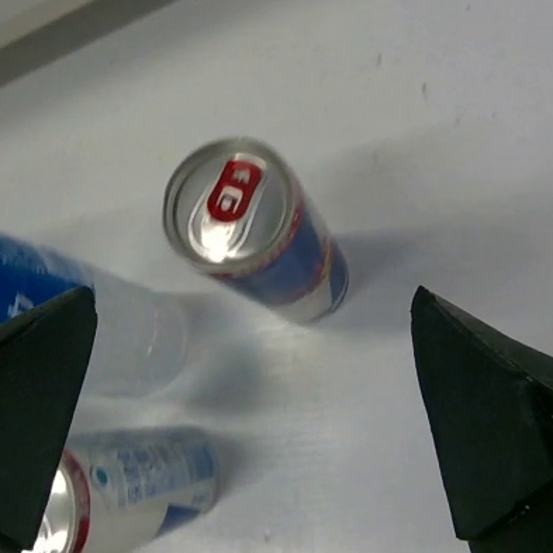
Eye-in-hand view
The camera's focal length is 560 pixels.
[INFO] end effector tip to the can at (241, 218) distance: 0.055m
